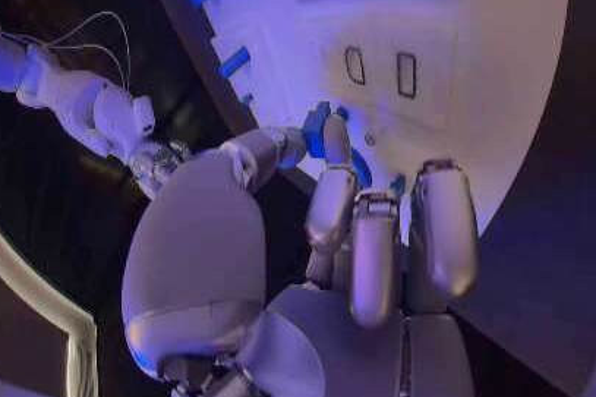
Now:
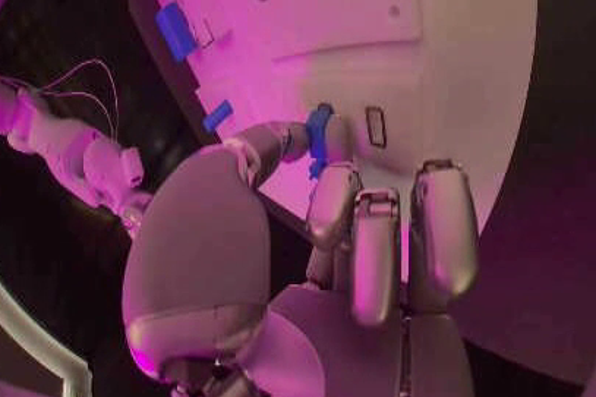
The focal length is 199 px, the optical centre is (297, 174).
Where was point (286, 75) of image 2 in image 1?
[312, 17]
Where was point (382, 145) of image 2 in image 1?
[412, 96]
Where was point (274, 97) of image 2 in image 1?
[297, 41]
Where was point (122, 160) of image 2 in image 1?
[133, 109]
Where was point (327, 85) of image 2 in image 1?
[357, 28]
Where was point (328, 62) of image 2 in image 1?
[361, 3]
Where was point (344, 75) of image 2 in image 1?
[377, 18]
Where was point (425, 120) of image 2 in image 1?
[458, 74]
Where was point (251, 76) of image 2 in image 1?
[273, 20]
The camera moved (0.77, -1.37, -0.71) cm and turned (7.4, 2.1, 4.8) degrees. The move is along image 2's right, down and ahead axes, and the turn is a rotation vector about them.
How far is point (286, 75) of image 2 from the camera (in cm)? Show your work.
Match in image 1: (312, 17)
Lens distortion: too large to triangulate
Depth ≈ 14.4 cm
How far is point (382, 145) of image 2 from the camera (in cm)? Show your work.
Match in image 1: (412, 96)
Lens distortion: too large to triangulate
Depth ≈ 11.6 cm
